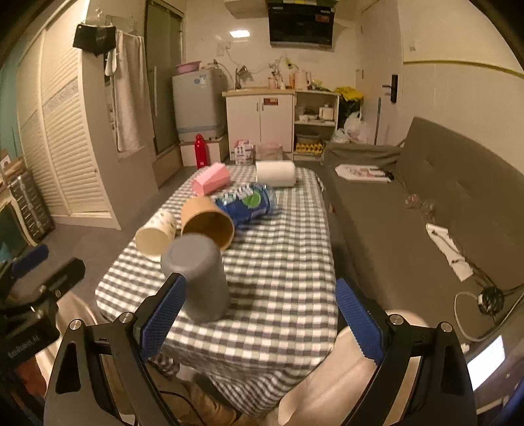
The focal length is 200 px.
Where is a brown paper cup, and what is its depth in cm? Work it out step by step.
Position in the image: (217, 225)
Edges: (181, 209), (233, 232)
Span in the image = sqrt((233 - 181)^2 + (232 - 209)^2) = 57 px
True span: about 9.7 cm
Distance from the camera = focal length * true span / span in the image = 200 * 9.7 / 57 = 34.0 cm
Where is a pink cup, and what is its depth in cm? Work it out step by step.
Position in the image: (217, 176)
Edges: (205, 170), (216, 189)
Span in the image = sqrt((216 - 205)^2 + (189 - 170)^2) = 22 px
True span: about 5.6 cm
Distance from the camera = focal length * true span / span in the image = 200 * 5.6 / 22 = 50.9 cm
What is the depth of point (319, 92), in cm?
172.7
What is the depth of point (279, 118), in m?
1.867
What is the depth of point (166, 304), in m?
0.082
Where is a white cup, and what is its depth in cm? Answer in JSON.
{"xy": [157, 234], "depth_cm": 29.5}
